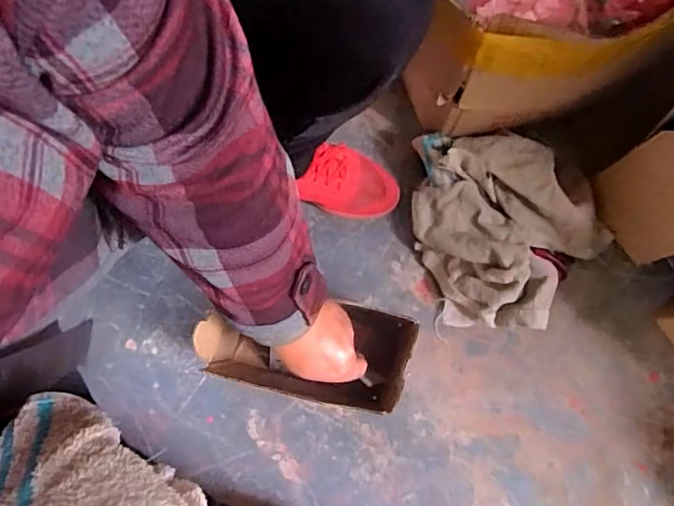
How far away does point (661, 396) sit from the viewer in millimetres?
679

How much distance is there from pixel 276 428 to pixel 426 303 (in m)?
0.253

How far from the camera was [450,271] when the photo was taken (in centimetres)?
66.3

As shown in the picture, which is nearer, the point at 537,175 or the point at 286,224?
the point at 286,224

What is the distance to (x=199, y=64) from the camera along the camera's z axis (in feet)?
0.716

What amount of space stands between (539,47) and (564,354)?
0.394 meters

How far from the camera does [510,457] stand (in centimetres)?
66.9

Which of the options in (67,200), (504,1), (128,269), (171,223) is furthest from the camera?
(128,269)

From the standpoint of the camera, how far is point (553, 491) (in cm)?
66.3

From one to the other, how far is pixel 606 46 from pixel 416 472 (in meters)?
0.524

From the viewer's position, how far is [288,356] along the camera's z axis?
1.546 feet

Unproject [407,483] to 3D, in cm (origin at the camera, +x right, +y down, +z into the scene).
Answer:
(8.9, 29.1, 66.0)

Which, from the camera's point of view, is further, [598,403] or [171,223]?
[598,403]

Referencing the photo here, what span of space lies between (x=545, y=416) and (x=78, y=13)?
68.7 cm

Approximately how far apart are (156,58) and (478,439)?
0.620 metres

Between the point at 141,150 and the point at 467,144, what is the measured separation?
1.650 feet

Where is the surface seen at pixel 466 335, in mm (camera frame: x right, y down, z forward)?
(171, 109, 689)

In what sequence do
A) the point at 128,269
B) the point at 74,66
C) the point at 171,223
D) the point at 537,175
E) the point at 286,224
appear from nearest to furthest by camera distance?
the point at 74,66
the point at 171,223
the point at 286,224
the point at 537,175
the point at 128,269

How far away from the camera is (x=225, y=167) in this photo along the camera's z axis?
0.882 ft

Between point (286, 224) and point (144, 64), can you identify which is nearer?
point (144, 64)

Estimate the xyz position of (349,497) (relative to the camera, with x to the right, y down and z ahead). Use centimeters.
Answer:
(1.6, 30.6, 65.4)

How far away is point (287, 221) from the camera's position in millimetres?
336

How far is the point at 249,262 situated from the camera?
33.6cm
